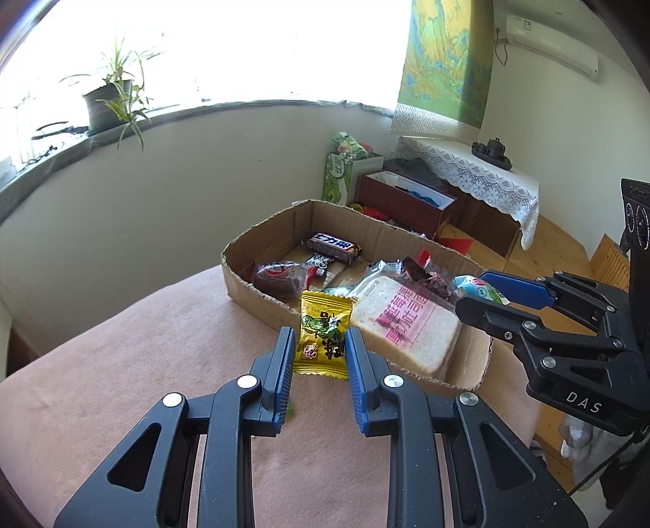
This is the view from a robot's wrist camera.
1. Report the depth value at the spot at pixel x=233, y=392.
around 7.2 centimetres
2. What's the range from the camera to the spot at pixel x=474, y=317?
around 12.1 centimetres
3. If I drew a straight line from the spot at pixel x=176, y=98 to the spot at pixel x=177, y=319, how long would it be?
around 122.9 centimetres
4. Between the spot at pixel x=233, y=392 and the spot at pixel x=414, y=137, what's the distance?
around 129.5 centimetres
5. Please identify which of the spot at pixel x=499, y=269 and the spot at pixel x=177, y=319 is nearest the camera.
the spot at pixel x=177, y=319
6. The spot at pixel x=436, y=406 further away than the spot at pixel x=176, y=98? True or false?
false
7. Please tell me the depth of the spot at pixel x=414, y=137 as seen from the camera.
around 104.8 centimetres
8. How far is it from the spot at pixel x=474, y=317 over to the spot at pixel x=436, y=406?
around 7.6 centimetres
